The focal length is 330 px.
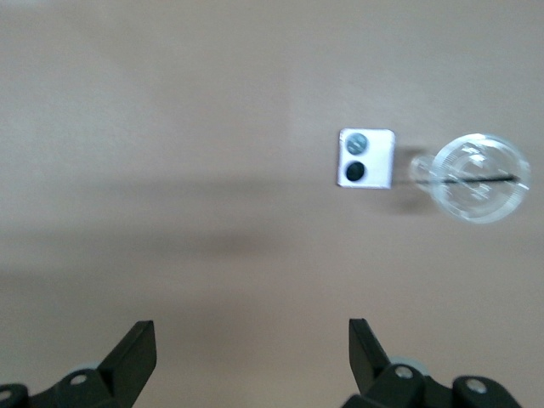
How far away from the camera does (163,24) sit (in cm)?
49.6

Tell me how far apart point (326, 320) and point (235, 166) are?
295mm

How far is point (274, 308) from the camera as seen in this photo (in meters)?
0.552

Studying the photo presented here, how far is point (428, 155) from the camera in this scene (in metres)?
0.486

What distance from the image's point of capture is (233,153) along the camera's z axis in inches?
20.33

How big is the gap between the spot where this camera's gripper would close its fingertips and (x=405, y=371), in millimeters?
80

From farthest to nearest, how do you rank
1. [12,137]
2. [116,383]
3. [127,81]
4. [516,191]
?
[12,137], [127,81], [516,191], [116,383]

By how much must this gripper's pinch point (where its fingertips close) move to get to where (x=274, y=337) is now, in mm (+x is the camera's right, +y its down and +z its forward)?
(12, 167, 398)

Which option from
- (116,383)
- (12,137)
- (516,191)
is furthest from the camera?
(12,137)

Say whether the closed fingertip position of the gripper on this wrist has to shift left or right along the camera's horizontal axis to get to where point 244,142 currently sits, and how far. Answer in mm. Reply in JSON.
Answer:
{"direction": "left", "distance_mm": 35}

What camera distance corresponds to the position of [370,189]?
19.82 inches

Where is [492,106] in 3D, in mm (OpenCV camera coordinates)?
(312, -141, 466)

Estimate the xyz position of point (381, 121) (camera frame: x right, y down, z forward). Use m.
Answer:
(0.158, -0.123, 0.485)

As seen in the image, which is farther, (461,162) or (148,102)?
(148,102)

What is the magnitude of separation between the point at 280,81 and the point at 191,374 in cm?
52.6

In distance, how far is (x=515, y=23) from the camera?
44.6 cm

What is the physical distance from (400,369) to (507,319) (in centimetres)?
53.8

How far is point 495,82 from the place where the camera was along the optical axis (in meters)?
0.460

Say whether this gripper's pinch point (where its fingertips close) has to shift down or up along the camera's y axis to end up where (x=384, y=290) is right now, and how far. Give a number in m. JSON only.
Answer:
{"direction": "down", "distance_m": 0.077}

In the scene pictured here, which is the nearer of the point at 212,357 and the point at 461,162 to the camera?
the point at 461,162

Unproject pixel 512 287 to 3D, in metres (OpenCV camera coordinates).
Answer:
(0.370, 0.128, 0.506)

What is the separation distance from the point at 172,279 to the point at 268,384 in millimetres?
251

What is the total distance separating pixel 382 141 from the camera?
0.489m

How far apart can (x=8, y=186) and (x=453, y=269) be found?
2.478 feet

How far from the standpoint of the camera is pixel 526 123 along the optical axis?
0.465m

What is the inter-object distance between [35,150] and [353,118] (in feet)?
1.725

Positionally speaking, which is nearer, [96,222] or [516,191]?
[516,191]
